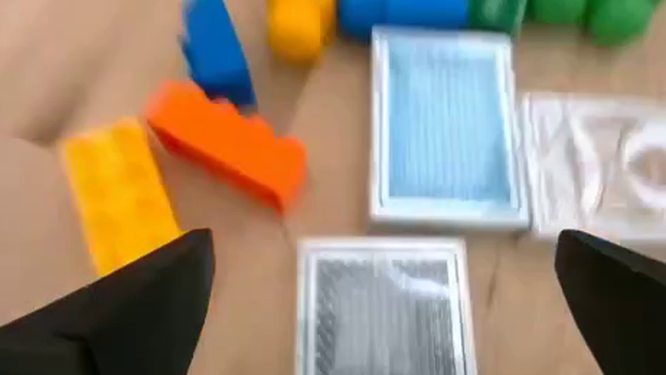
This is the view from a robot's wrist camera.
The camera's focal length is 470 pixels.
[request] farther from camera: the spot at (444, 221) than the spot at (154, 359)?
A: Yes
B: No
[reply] A
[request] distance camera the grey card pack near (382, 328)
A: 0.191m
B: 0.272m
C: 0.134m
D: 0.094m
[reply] A
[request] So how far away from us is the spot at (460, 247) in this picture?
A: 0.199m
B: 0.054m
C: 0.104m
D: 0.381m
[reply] A
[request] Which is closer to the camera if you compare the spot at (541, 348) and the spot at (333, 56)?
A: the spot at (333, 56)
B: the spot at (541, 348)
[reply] B
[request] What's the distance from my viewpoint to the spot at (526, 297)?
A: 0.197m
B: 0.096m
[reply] A
